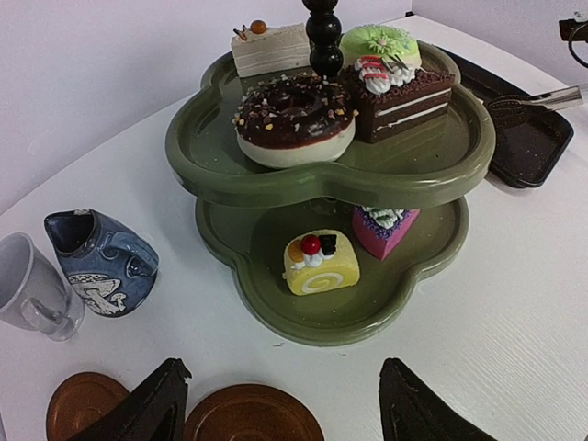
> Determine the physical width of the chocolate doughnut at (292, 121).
Around 6.4 centimetres, I'd say.
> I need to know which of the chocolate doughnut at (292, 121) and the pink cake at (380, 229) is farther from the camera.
the pink cake
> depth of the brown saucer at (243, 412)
The brown saucer at (243, 412) sits about 20.1 centimetres away.
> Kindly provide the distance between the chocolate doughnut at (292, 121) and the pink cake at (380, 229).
Roughly 14.4 centimetres.
